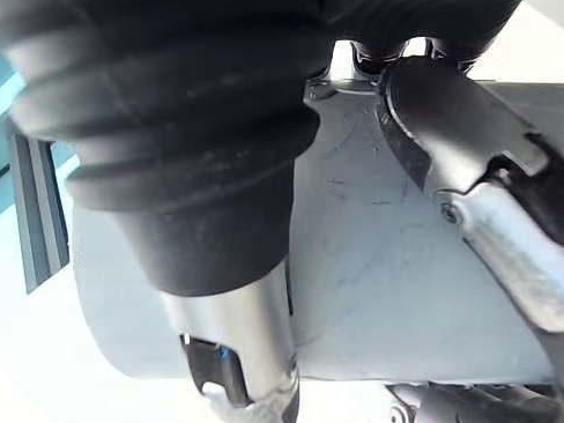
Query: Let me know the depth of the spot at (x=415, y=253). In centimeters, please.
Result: 8.5 cm
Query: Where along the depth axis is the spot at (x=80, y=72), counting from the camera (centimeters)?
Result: 4.7 cm
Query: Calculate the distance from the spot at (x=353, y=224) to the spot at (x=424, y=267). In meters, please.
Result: 0.020 m
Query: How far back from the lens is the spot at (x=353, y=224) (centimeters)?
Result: 8.6 cm
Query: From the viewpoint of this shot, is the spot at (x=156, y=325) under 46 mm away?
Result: nope
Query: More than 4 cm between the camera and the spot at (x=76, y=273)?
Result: yep
